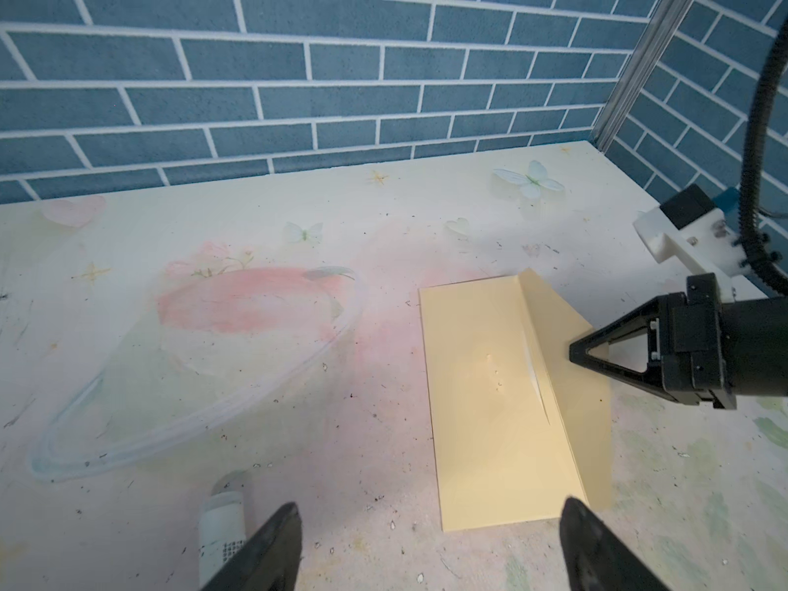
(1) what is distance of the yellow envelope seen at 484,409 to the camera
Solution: It's 302mm away.
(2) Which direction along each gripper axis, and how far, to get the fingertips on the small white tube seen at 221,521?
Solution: The TCP reaches the small white tube seen at 221,521 after a tool-frame translation of 129mm to the left, 111mm down and 76mm forward.
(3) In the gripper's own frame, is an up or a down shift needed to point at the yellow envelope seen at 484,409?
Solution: In gripper coordinates, pointing straight at the yellow envelope seen at 484,409 requires the gripper to move down.
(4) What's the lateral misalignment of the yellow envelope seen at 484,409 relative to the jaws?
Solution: For the yellow envelope seen at 484,409: 54mm to the right.
